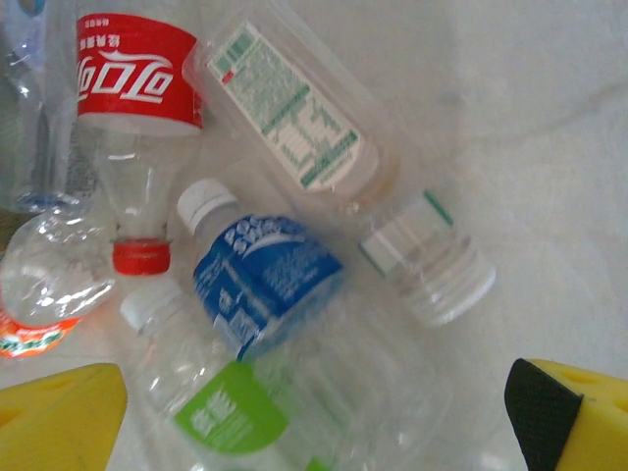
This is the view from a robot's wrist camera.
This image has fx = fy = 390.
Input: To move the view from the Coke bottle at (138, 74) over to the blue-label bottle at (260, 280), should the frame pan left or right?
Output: Right
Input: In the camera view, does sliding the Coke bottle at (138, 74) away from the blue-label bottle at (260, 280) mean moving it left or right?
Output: Left
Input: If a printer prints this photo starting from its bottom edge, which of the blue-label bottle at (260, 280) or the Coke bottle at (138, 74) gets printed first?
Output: The blue-label bottle
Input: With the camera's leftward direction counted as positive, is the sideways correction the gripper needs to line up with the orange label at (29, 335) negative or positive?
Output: Positive
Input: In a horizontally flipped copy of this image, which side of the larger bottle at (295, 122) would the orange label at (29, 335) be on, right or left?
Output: Right
